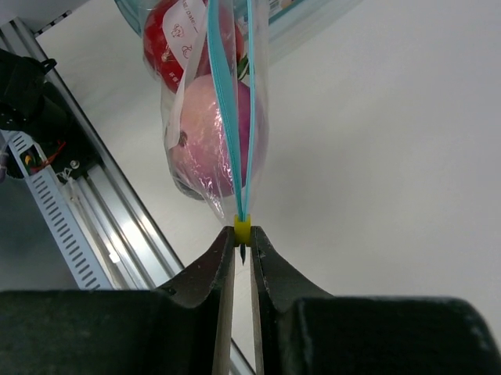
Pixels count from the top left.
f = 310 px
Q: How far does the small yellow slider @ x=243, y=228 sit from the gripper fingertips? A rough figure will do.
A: Roughly 1 centimetre
